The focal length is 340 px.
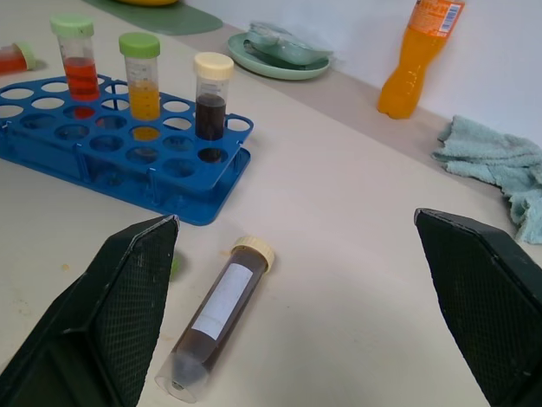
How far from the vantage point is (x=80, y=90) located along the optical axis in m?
0.33

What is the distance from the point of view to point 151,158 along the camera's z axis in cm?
30.1

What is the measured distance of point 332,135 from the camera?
0.48 meters

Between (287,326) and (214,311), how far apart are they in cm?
5.6

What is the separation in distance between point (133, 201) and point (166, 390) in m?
0.16

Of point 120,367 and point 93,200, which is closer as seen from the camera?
point 120,367

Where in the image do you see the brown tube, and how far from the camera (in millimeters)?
(217, 317), 219 millimeters

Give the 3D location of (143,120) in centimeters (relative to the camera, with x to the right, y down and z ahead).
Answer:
(-12.4, -8.0, 33.0)

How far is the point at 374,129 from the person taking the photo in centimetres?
52.4

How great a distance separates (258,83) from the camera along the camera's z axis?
56.8 cm

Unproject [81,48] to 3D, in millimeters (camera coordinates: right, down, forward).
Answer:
(-172, -142, 306)

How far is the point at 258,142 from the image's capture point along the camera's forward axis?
0.42 metres

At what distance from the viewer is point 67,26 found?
29.5 centimetres

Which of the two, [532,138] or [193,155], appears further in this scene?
[532,138]

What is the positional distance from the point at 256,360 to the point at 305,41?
61.6 cm

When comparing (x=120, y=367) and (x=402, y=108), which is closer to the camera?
(x=120, y=367)

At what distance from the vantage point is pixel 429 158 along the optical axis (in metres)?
0.49

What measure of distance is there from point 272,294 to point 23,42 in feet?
1.57
